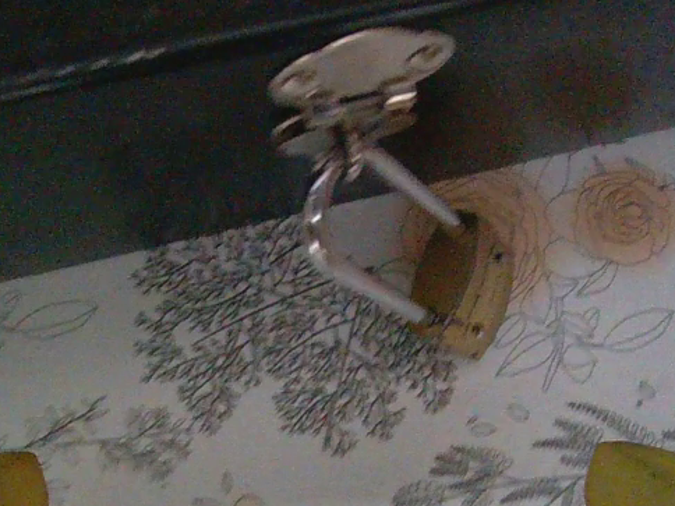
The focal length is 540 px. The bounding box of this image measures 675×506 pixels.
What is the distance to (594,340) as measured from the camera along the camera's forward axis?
14.5 centimetres

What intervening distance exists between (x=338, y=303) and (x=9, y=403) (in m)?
0.087

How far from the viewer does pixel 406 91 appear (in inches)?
3.43

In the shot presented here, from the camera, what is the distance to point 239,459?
13.1 cm

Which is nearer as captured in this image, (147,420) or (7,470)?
(7,470)

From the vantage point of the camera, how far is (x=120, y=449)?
0.129 metres

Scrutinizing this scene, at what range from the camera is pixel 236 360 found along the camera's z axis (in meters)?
0.136

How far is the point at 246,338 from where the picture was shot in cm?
13.7

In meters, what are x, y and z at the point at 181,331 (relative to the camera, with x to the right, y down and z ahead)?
(-0.040, 0.020, 0.136)

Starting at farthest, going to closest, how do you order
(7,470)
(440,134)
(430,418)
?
(430,418)
(440,134)
(7,470)

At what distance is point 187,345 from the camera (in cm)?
13.5

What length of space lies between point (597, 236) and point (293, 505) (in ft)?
0.349

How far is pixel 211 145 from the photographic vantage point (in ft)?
0.306

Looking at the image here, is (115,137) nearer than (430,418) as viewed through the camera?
Yes

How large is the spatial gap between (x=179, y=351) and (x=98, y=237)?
1.38 inches

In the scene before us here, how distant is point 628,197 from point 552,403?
0.198 feet

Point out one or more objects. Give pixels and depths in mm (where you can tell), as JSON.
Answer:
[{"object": "small brass padlock", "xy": [460, 283], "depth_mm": 128}, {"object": "metal hasp", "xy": [356, 74]}]

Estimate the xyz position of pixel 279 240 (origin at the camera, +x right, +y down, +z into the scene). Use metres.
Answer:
(-0.015, -0.003, 0.142)
